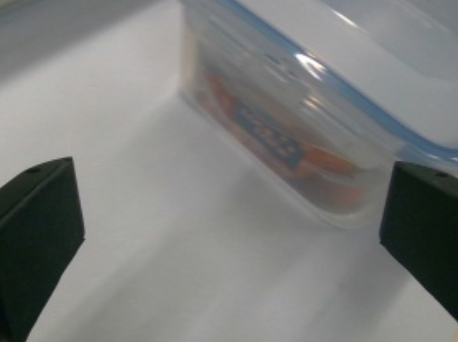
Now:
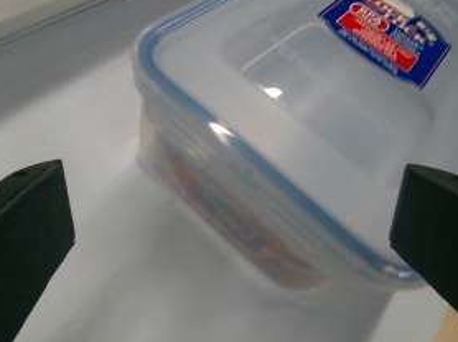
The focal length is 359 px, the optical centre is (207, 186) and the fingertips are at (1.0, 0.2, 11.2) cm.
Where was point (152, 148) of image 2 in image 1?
[193, 72]
